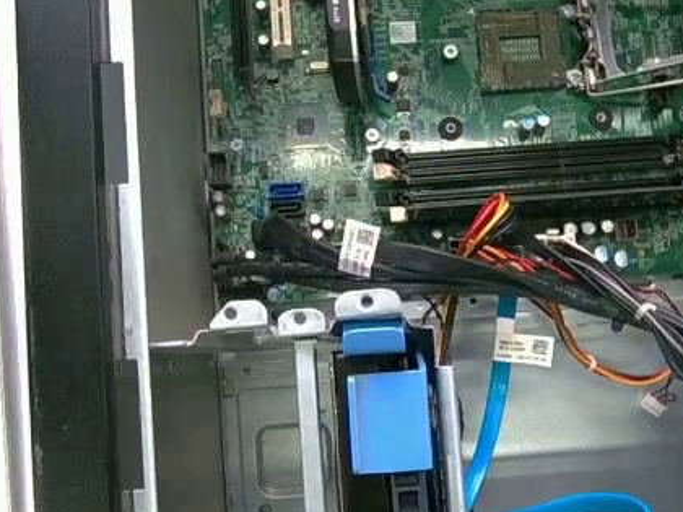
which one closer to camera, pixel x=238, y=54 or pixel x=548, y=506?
pixel x=548, y=506

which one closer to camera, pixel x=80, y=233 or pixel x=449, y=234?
pixel x=80, y=233

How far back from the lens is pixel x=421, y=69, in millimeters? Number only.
326

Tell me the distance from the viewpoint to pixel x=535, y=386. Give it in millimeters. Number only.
314

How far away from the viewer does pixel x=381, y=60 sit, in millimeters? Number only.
328

